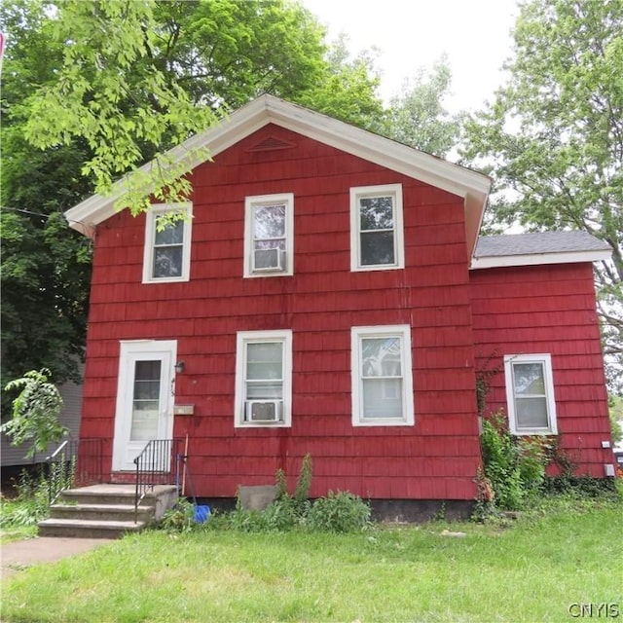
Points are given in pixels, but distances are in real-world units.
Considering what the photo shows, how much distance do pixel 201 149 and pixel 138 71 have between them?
24.6 feet

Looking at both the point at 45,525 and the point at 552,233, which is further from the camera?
the point at 552,233

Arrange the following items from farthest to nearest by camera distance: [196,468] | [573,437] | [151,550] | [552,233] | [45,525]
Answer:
[552,233], [573,437], [196,468], [45,525], [151,550]

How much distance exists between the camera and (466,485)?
25.0 feet

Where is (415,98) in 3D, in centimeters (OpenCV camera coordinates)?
(518, -1062, 2689)

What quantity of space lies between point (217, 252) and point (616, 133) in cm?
1689

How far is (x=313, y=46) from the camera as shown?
56.6 ft

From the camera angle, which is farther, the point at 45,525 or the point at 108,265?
the point at 108,265

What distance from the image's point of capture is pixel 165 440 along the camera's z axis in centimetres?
845

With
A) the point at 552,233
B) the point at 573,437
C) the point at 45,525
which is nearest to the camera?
the point at 45,525

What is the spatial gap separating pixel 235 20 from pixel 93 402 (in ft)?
37.1

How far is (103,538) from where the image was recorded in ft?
21.9

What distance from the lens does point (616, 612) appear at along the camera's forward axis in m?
3.89

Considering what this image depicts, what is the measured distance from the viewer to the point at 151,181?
7320mm

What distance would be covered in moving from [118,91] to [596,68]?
17442 millimetres

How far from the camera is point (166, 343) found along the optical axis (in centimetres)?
890

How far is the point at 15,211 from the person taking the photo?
12.1 meters

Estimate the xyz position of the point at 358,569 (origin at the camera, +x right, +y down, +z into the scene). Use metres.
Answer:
(0.45, 2.44, 5.08)

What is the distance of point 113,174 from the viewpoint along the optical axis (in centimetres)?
1317

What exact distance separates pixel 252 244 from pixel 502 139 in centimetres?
1562

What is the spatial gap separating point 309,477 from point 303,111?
5863 millimetres

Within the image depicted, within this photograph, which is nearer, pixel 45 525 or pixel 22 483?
pixel 45 525

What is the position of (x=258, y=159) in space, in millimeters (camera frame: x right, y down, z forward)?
(-918, -2635, 9312)
